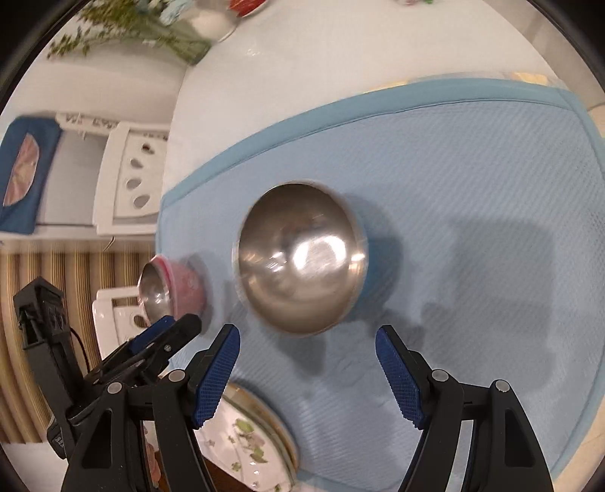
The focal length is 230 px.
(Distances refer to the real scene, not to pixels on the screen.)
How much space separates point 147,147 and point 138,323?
512mm

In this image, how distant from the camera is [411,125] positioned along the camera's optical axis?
0.147 meters

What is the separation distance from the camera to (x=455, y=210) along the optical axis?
0.459 feet

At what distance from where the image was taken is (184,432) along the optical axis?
0.046 meters

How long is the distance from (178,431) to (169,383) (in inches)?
0.96

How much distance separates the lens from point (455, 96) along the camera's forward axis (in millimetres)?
123

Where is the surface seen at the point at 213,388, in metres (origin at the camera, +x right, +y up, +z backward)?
(-0.034, -0.048, -0.076)

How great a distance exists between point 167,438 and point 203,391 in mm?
25

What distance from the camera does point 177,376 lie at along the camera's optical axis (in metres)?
0.071

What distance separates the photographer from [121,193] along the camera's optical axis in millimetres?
467

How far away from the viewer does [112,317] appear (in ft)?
1.458

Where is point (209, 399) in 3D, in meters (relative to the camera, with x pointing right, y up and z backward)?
(-0.034, -0.050, -0.071)

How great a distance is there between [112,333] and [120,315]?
0.057 meters

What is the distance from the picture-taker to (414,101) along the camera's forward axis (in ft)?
0.471

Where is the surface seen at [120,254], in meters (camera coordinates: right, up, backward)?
(-1.191, 0.064, -1.184)

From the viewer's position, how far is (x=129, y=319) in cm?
48.1
